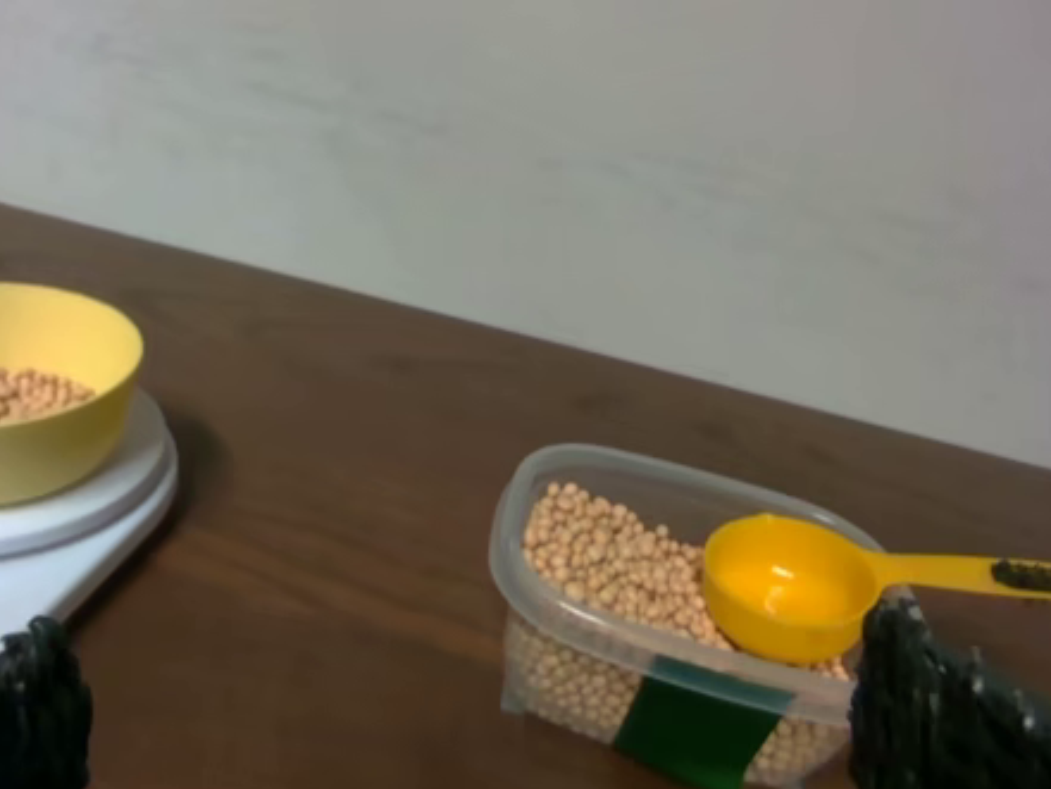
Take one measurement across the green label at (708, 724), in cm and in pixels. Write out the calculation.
True size ≈ 4.5 cm
Endpoints: (640, 692), (758, 749)
Apparent size = sqrt((758 - 640)^2 + (749 - 692)^2) = 131 px
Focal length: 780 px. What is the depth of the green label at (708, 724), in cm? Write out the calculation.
Depth = focal length * true size / apparent size = 780 * 4.5 / 131 = 26.8 cm
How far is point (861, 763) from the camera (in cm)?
8.9
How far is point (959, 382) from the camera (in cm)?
55.4
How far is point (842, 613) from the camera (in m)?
0.300
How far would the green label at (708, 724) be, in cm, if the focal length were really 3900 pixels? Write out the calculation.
Depth = focal length * true size / apparent size = 3900 * 4.5 / 131 = 134.0 cm
